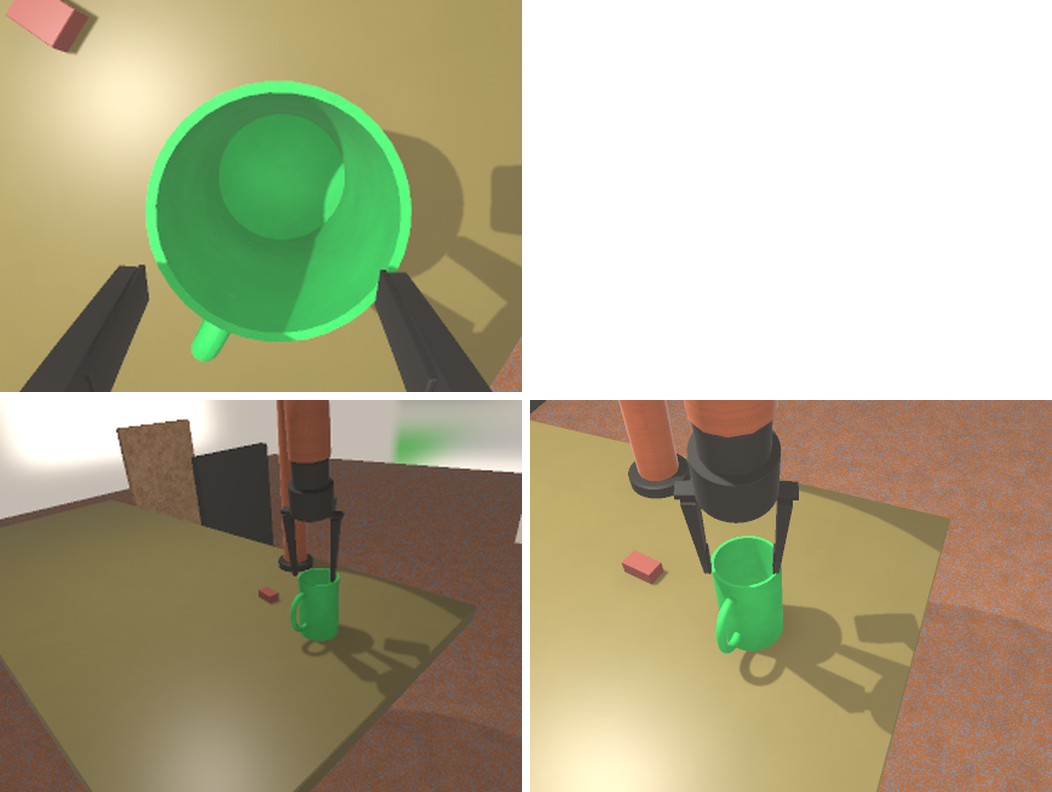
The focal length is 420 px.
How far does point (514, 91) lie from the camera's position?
0.680ft

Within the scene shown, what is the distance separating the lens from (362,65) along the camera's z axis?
211 millimetres

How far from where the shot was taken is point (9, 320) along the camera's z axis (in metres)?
0.25

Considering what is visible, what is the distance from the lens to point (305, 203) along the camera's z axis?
0.22m

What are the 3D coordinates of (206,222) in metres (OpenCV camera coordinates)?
(-0.022, 0.011, 0.172)

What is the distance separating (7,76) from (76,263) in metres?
0.13

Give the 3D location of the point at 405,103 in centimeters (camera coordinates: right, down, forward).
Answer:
(7.8, -4.9, 21.3)

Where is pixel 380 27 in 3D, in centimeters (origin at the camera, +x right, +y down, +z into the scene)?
(6.5, -9.0, 20.7)

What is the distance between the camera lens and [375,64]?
0.21m

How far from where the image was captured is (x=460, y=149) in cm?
21.4

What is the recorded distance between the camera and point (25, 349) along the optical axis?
0.25 metres

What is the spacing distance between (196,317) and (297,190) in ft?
0.31

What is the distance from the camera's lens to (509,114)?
20.9 centimetres

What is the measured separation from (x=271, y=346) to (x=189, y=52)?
17.3 centimetres

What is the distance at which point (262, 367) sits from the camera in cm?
23.9
